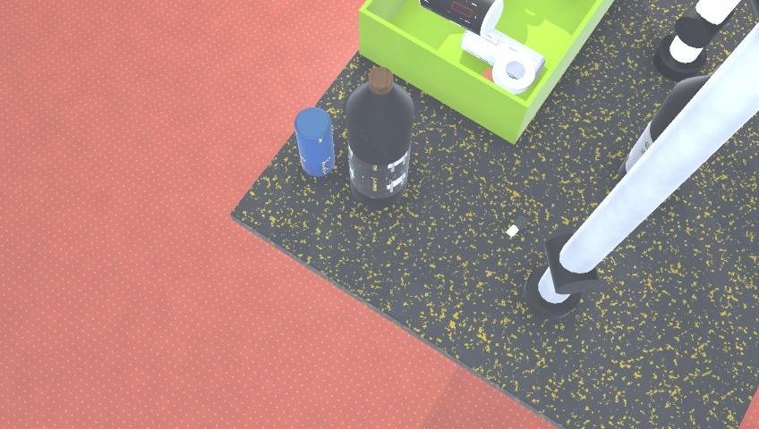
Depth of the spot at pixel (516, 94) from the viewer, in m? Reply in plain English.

1.3 m or so.

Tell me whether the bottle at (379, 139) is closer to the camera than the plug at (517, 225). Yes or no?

yes

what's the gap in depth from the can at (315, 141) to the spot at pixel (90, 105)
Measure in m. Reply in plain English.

The spot at pixel (90, 105) is 1.0 m farther back.

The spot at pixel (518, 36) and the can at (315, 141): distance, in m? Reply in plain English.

Roughly 0.4 m in a straight line.

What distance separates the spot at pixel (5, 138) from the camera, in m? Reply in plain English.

Looks like 2.1 m.

